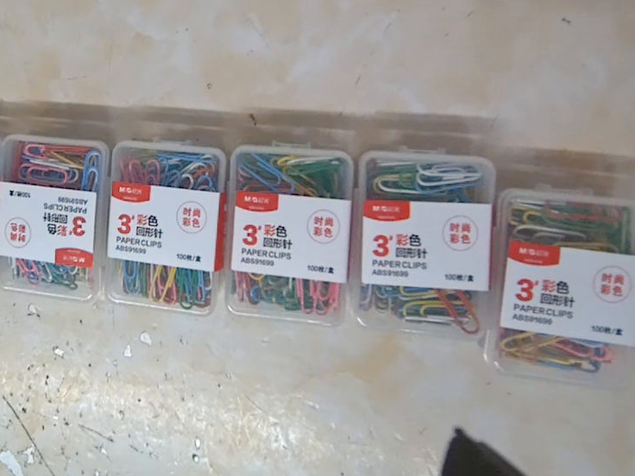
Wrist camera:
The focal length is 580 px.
hey which is further back, the point at (152, 372) or the point at (131, 152) the point at (152, 372)
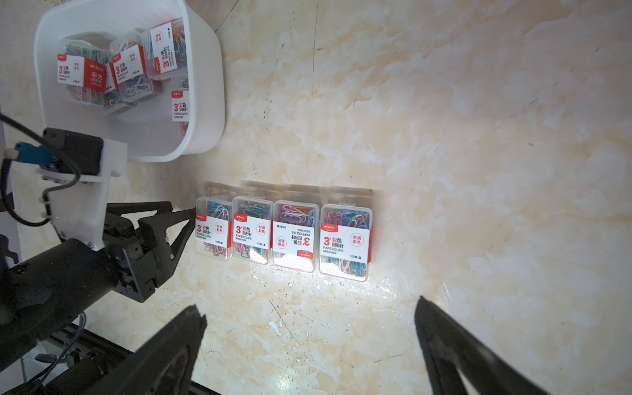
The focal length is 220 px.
hey which is further back, the white storage box seen at (204, 102) or the point at (185, 165) the point at (185, 165)
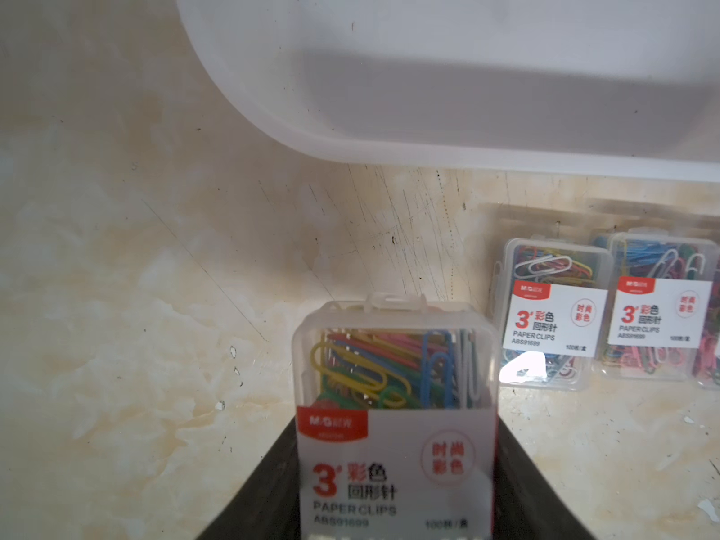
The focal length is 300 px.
hey which is further back, the point at (527, 285) or the point at (496, 445) the point at (527, 285)
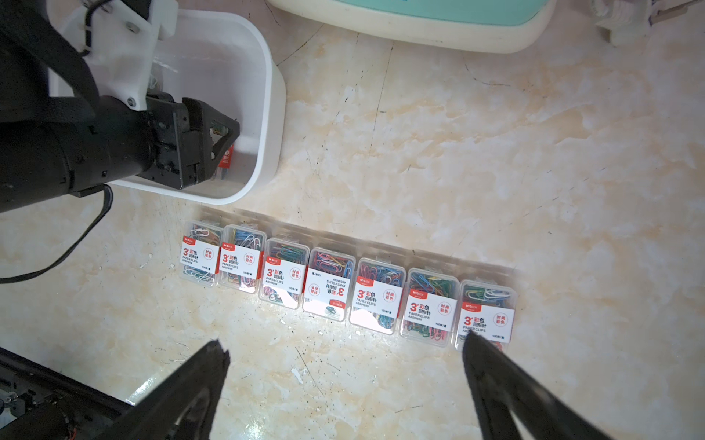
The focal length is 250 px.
hey which is further back, the point at (519, 40) or the point at (238, 216) the point at (238, 216)
